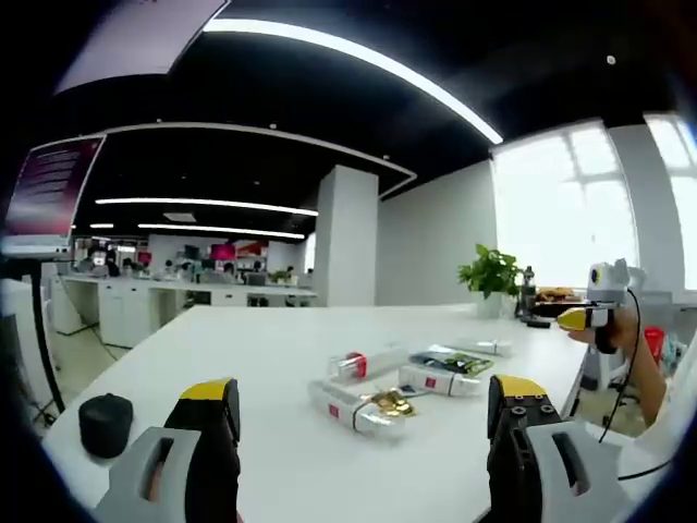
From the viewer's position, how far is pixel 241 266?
477.8cm

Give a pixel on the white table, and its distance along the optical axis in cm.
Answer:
(218,349), 37.1 cm

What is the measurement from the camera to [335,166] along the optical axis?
3114 mm

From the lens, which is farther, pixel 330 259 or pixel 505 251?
pixel 330 259

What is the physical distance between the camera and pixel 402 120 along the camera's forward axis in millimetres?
2213

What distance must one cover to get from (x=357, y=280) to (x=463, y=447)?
2956 millimetres

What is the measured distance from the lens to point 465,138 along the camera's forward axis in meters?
2.326

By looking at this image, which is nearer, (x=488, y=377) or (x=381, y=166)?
(x=488, y=377)

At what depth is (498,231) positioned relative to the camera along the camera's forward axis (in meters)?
2.252

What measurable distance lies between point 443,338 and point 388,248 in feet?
11.256

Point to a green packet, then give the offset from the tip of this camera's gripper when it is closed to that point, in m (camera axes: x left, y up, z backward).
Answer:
[450, 362], offset (-0.177, -0.117, -0.271)

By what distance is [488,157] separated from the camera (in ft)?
7.687

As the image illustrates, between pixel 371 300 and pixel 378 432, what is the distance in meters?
3.031

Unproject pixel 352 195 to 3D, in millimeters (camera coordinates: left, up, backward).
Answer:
(95, 1124, -3153)

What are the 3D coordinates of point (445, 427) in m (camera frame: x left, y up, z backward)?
(-0.094, -0.166, -0.197)

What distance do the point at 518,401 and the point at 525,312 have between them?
0.968 m

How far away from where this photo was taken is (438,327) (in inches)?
30.28

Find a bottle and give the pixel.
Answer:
(355, 411)

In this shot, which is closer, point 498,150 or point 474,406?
point 474,406

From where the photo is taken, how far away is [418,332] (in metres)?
0.691
